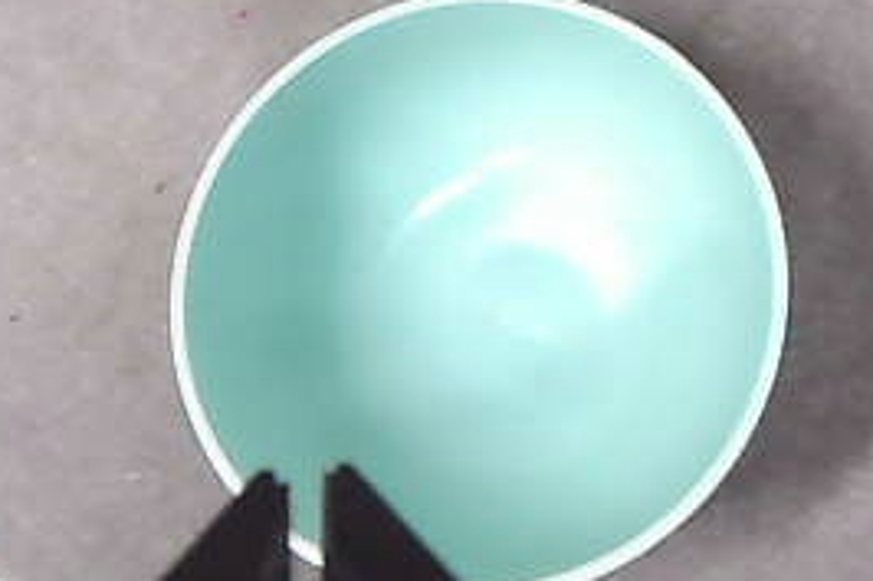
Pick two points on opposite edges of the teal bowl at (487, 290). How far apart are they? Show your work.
True span ≈ 11.7 cm
Edge pixels: (196, 190), (772, 382)
Span in pixels = √((772 − 196)² + (382 − 190)²) = 607 px
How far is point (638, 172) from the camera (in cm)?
31.5
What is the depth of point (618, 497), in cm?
27.8
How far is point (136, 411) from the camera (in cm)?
35.9
